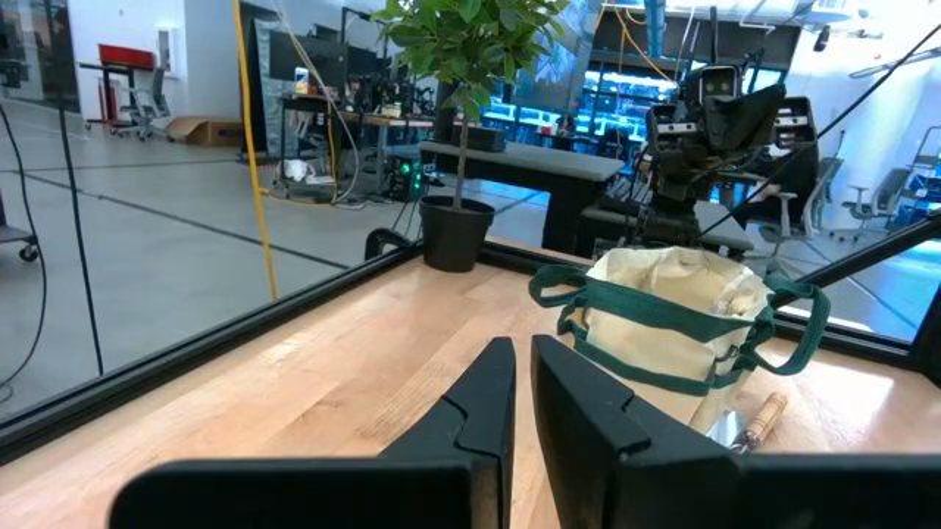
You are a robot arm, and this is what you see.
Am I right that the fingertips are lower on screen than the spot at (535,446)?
no
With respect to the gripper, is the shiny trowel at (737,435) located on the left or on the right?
right
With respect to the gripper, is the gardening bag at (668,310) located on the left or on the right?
right
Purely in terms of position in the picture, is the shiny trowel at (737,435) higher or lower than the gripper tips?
lower
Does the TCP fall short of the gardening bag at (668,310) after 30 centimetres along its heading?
no
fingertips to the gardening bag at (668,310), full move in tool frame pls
right: 11.2 centimetres, down: 7.2 centimetres and forward: 17.8 centimetres
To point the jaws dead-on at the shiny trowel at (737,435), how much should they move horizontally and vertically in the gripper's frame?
right: 22.2 centimetres and down: 22.6 centimetres
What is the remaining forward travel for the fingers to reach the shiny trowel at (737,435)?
24.7 centimetres
